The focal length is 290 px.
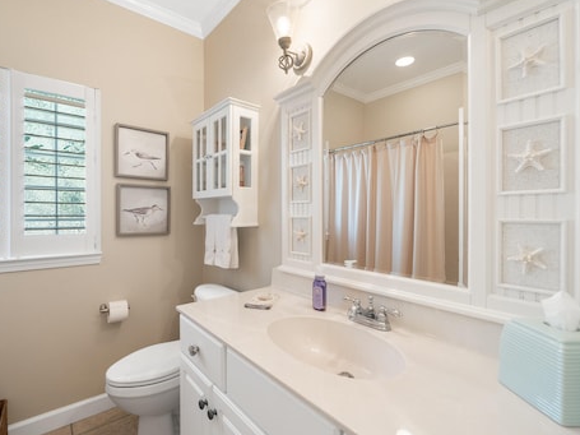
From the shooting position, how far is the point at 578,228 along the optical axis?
0.75 metres

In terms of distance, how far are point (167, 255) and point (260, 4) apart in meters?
1.76

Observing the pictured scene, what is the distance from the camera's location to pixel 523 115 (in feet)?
2.69

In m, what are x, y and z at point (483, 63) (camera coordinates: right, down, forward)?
(0.56, -0.45, 0.88)

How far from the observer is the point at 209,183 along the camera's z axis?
178 cm

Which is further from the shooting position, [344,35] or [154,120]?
[154,120]

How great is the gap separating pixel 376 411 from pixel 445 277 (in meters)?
0.54

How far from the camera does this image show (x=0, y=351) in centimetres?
147

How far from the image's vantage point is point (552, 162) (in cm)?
78

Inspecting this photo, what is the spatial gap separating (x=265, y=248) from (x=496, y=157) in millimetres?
1167

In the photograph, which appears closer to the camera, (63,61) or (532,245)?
(532,245)

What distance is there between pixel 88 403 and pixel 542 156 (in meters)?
2.53

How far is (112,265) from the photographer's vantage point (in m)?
1.83

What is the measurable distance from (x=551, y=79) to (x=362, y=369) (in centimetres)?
101

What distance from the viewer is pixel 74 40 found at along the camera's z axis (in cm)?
169

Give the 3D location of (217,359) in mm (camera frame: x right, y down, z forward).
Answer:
(-255, 487, 972)

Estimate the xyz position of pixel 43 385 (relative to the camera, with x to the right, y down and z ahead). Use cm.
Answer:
(-145, 99, 160)

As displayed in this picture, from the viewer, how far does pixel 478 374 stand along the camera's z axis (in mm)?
763

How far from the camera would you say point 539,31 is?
2.62ft

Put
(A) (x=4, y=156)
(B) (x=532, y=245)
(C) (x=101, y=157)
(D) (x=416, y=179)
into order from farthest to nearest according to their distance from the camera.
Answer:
1. (C) (x=101, y=157)
2. (A) (x=4, y=156)
3. (D) (x=416, y=179)
4. (B) (x=532, y=245)

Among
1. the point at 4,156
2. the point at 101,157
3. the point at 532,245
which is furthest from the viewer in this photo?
the point at 101,157

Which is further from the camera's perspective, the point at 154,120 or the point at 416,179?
the point at 154,120

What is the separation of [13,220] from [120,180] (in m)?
0.60
